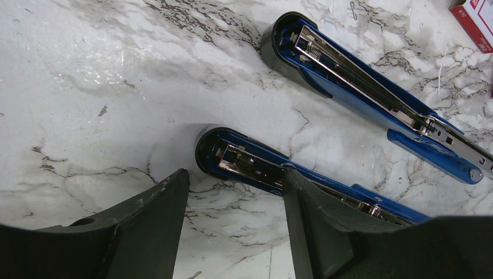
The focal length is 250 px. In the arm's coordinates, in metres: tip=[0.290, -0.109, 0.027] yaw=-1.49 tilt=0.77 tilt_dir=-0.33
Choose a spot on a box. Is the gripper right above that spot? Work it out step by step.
Box: pixel (471, 11)
Where the gripper would land: (236, 174)
Error right in the image ≈ 0.203 m
Error up in the image ≈ 0.115 m
Image right, in the arm's axes = (cos(yaw), sin(yaw)) = (cos(-1.49), sin(-1.49)) = (0.081, -0.997)
Image up, in the arm's axes = (-sin(yaw), cos(yaw)) = (0.997, 0.081)
Move = error right · image right + error up · image up = 0.203 · (0.081, -0.997) + 0.115 · (0.997, 0.081) = (0.131, -0.193) m
Goal = tip + move = (0.290, -0.109) + (0.131, -0.193) = (0.421, -0.302) m
Length of the move = √(0.131² + (-0.193)²) = 0.233 m
Lined up (within 0.02 m)? 0.233 ≥ 0.02, so no
